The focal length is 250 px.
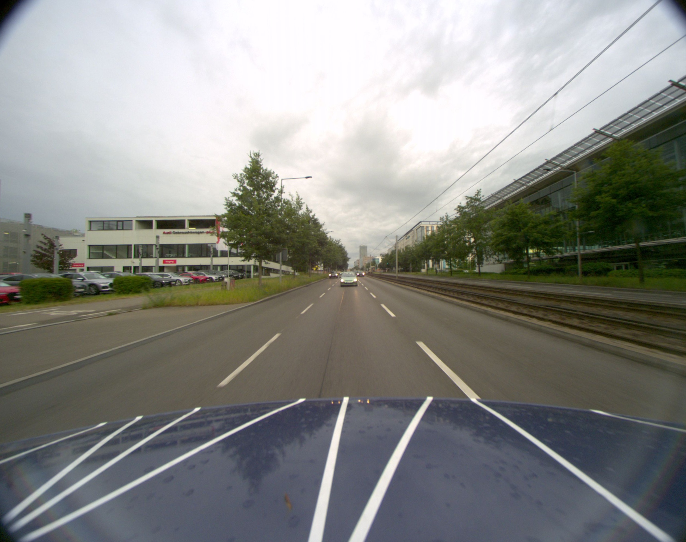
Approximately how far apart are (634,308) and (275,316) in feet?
44.2

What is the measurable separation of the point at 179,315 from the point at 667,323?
15990 mm

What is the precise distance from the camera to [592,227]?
20074mm

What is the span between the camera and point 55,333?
6.91 m

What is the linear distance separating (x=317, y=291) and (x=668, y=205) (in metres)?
27.1

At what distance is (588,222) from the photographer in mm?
20756

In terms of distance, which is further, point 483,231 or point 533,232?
point 483,231

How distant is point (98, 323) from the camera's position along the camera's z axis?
8.17 meters

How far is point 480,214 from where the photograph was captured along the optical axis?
135 feet

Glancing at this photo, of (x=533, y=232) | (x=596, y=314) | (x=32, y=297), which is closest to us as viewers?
(x=596, y=314)

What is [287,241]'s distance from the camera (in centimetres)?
1912

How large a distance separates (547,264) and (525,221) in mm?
11781

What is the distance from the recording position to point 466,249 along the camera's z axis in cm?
4362

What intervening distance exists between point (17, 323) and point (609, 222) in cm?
3464

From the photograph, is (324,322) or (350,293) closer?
(324,322)

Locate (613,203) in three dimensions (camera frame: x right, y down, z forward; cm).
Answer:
(1965, -485, 1767)

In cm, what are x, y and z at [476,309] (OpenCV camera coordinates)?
(497, 144, 908)

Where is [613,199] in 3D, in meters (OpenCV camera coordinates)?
(21.78, -5.74, 19.59)

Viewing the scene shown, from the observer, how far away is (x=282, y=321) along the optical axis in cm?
869

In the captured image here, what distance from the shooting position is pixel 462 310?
9.41 metres

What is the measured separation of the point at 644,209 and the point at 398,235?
28.0 m

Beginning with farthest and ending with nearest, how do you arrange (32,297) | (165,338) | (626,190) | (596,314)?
(626,190)
(32,297)
(596,314)
(165,338)

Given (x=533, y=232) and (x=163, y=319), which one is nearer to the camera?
(x=163, y=319)
